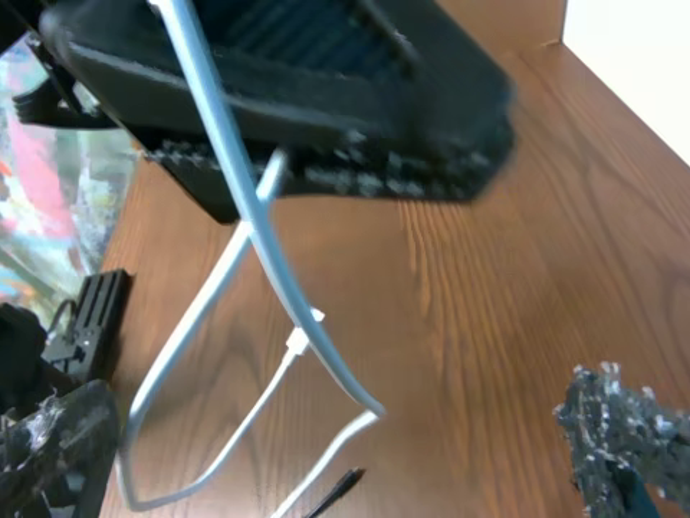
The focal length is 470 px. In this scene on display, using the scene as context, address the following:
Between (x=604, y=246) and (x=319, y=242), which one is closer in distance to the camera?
(x=604, y=246)

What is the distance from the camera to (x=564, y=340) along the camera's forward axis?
46.0 cm

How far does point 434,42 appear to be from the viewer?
0.248 feet

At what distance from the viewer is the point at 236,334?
0.552 m

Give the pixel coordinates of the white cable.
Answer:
[291, 288]

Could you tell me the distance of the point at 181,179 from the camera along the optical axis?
0.385ft

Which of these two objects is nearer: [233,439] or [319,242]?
[233,439]

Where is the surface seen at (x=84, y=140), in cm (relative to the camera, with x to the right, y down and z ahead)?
(-52.4, -23.8, 91.2)

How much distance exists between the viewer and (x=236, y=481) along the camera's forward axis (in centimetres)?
43.5

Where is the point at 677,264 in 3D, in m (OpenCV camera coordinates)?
(0.343, 0.005, 0.488)

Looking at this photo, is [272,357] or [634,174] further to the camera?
[634,174]

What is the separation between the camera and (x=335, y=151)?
7.9 cm

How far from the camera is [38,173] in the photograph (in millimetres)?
956

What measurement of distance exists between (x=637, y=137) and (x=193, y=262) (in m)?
0.626

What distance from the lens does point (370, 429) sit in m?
0.442

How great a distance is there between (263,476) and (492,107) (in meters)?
0.438

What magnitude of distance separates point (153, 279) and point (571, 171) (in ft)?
1.913

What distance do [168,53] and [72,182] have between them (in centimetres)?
106.1
